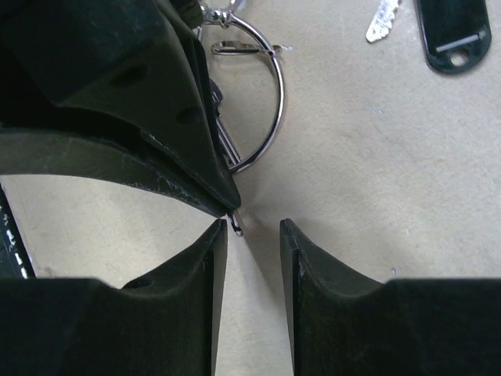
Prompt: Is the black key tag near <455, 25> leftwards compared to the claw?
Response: no

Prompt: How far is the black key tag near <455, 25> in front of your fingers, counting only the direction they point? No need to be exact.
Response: roughly 2 in

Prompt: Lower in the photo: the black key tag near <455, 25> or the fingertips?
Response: the fingertips

